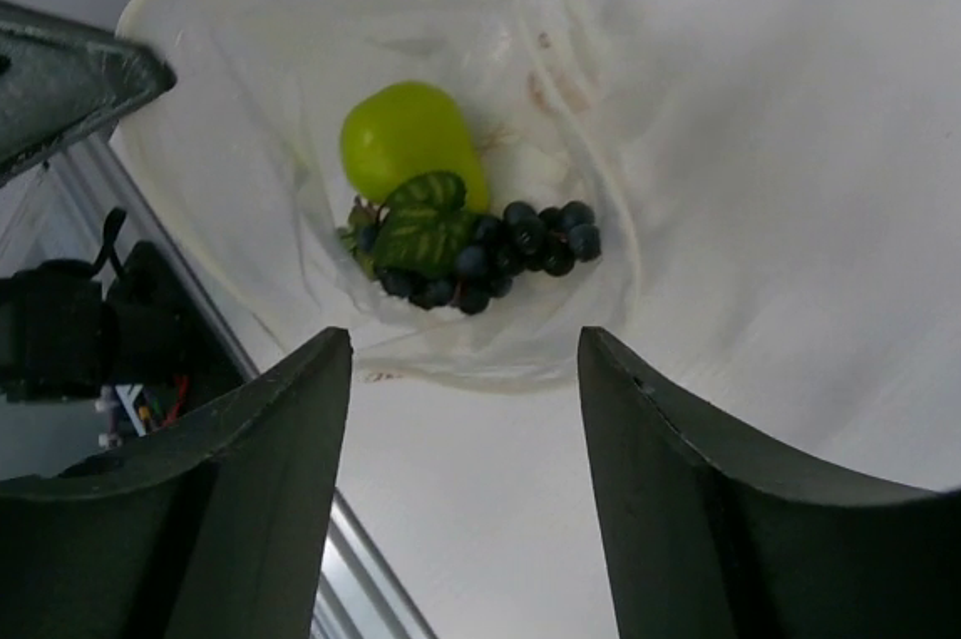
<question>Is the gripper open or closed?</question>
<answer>The gripper is open.</answer>
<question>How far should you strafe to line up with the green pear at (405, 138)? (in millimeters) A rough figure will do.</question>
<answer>left by 35 mm</answer>
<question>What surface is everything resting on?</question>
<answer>The items rest on a white, wrinkled, sheet-like material.</answer>
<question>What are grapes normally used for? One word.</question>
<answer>Eating</answer>
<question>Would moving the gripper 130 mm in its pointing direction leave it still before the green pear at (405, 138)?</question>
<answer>yes</answer>
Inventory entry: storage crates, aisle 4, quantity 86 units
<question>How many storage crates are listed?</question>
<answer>The inventory lists 86 units of storage crates.</answer>
